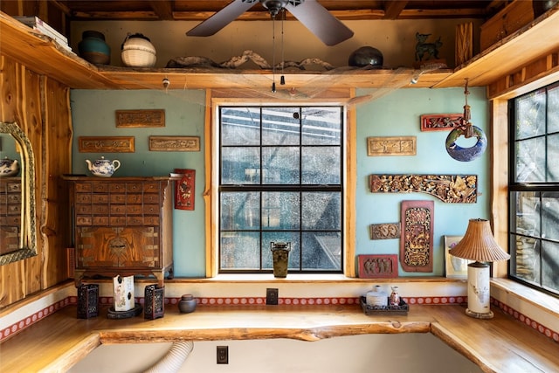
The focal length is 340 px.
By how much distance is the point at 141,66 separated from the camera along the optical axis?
2.46m

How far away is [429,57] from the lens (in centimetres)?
267

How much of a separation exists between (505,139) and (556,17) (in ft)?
4.06

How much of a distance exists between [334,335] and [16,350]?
1966 mm

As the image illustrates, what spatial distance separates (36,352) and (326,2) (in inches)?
123

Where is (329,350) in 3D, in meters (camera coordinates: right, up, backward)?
(0.40, -1.32, -2.75)

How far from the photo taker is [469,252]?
2416 mm

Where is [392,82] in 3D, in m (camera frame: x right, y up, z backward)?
(0.79, 0.73, -2.39)

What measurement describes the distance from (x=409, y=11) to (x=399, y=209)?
5.25 feet

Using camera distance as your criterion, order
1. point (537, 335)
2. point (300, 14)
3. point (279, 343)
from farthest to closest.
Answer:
point (279, 343), point (537, 335), point (300, 14)

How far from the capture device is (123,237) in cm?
252

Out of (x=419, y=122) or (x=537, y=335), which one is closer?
(x=537, y=335)

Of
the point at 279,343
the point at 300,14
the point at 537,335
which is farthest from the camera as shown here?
the point at 279,343

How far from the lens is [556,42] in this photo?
1.95 m

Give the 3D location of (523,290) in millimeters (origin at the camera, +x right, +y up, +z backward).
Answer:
(1745, -743, -2439)

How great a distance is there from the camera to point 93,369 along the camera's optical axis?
270 centimetres

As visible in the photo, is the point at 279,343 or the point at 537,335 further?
the point at 279,343

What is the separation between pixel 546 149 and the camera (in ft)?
7.72

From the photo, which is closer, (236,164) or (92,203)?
(92,203)

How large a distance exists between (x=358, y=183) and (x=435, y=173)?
63 cm

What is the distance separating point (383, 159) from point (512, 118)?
104 centimetres

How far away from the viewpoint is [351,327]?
237 centimetres

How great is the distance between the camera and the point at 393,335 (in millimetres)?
2750
